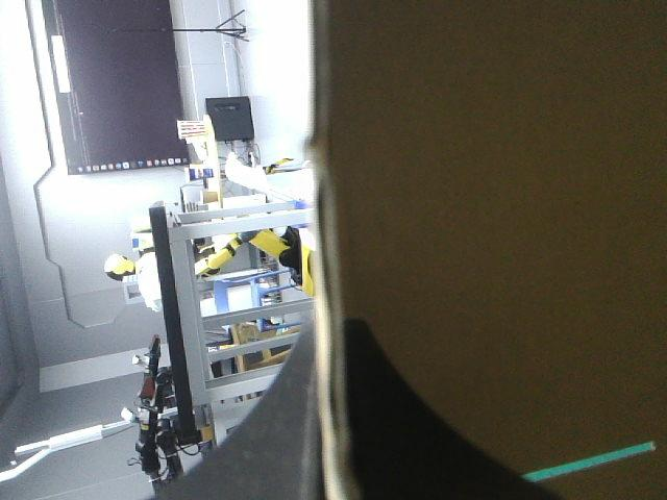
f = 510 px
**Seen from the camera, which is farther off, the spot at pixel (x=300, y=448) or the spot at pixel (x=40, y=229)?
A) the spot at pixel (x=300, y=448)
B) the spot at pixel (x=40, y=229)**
B) the spot at pixel (x=40, y=229)

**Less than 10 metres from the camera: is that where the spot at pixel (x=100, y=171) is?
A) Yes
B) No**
A) Yes

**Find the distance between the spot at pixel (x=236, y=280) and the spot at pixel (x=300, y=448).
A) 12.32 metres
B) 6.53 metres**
B) 6.53 metres

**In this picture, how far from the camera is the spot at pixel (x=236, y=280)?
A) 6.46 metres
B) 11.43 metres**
A) 6.46 metres

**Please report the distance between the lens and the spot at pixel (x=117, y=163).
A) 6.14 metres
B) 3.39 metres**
A) 6.14 metres

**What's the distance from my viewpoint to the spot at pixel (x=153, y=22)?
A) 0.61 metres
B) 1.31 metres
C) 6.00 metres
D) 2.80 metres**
C) 6.00 metres

